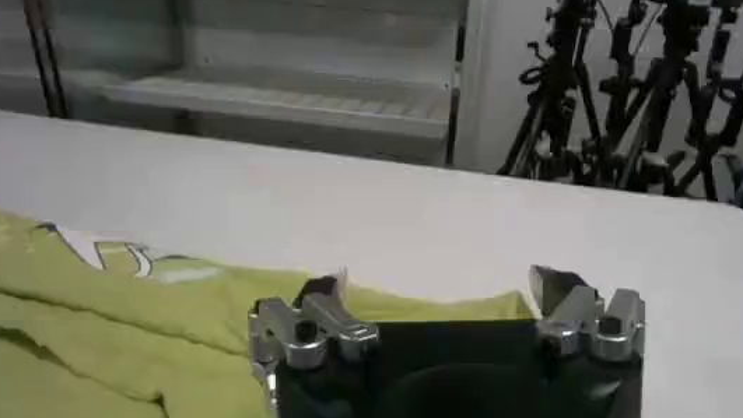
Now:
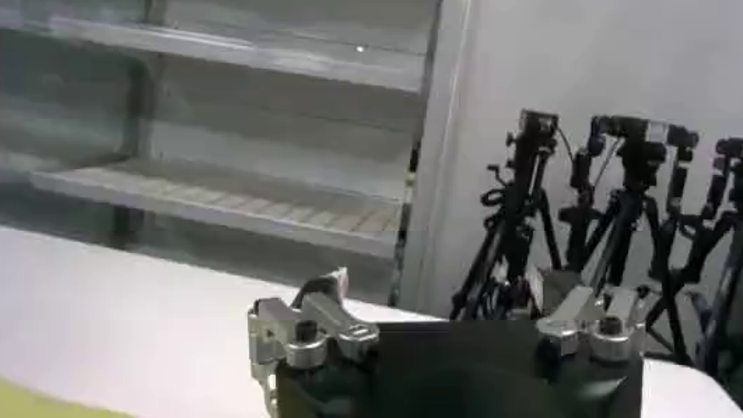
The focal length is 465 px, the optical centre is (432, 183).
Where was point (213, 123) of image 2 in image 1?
[252, 24]
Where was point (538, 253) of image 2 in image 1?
[579, 124]
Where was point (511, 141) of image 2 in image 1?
[550, 16]
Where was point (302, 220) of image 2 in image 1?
[356, 109]
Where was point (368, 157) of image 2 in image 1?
[407, 45]
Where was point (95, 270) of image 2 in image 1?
[209, 158]
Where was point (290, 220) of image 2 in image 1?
[345, 110]
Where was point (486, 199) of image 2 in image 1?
[525, 77]
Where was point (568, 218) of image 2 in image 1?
[608, 89]
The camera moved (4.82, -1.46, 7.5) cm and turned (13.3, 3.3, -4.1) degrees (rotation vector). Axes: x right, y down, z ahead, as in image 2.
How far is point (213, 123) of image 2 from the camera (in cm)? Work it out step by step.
Same point in image 1: (252, 24)
Lens distortion: small
With the camera's turn undone = (252, 24) rotated by (-13.3, -3.3, 4.1) degrees = (239, 123)
Shift in x = 239 - 213 = 26 px
Pixels from centre = 239 - 432 = -193 px
Depth = (focal length · move right - pixels from centre · move ahead) / shift = (465 · 4.82 - (-193) · 7.5) / 26 = (2241.3 - (-1447.5)) / 26 = 3688.8 / 26 = 141.9 cm
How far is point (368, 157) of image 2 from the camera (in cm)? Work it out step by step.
Same point in image 1: (407, 45)
Lens distortion: small
With the camera's turn undone = (407, 45) rotated by (-13.3, -3.3, 4.1) degrees = (387, 154)
Shift in x = 387 - 368 = 19 px
Pixels from centre = 387 - 432 = -45 px
Depth = (focal length · move right - pixels from centre · move ahead) / shift = (465 · 4.82 - (-45) · 7.5) / 19 = (2241.3 - (-337.5)) / 19 = 2578.8 / 19 = 135.7 cm
